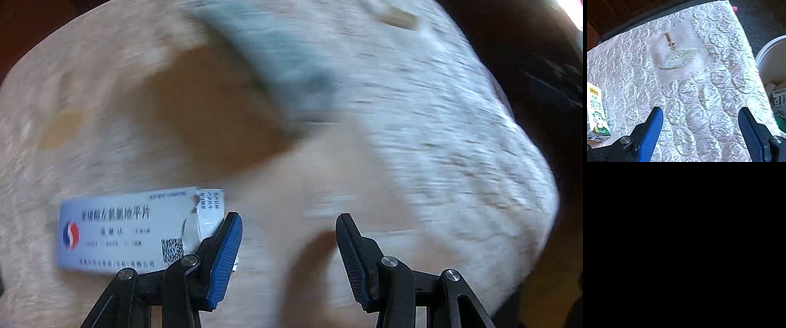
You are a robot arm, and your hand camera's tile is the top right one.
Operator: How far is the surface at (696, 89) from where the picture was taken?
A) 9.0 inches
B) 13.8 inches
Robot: A)
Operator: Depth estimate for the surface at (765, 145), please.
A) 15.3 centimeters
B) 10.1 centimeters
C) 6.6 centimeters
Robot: C)
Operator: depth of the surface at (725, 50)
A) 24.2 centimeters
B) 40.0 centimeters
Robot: A)
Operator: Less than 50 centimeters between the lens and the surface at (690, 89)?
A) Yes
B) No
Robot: A)
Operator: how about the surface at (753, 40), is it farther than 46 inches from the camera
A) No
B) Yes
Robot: A)
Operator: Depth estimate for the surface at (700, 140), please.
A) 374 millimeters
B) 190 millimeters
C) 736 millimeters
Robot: B)
